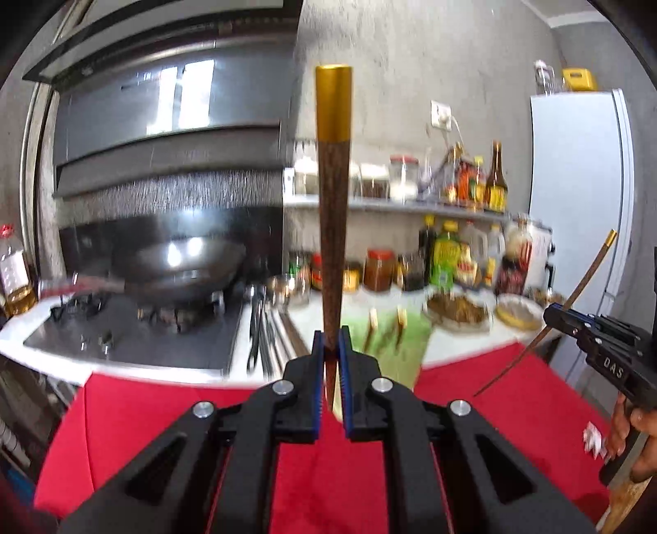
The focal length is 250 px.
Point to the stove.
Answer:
(135, 329)

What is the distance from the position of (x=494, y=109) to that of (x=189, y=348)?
4.331ft

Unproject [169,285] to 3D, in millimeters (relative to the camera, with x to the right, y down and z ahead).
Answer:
(-294, 16, 405)

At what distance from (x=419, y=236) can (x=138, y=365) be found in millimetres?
890

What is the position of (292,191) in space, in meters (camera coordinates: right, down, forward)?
(-0.092, -0.225, 0.637)

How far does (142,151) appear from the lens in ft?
1.794

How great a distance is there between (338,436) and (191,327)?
418 mm

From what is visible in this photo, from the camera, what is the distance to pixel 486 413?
13.01 inches

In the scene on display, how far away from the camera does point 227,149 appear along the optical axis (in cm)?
61.1

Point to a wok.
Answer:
(184, 263)

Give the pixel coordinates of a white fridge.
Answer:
(583, 185)

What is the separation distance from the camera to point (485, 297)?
806mm

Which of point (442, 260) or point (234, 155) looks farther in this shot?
point (442, 260)

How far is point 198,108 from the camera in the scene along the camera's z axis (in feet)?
1.721

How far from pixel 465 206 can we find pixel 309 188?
51.0 centimetres

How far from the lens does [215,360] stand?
443 millimetres

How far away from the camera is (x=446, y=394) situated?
0.388 meters

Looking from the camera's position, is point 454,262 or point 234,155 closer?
point 234,155

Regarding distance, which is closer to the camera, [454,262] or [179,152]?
[179,152]

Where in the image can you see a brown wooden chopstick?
(331, 205)

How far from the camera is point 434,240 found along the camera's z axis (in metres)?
0.831
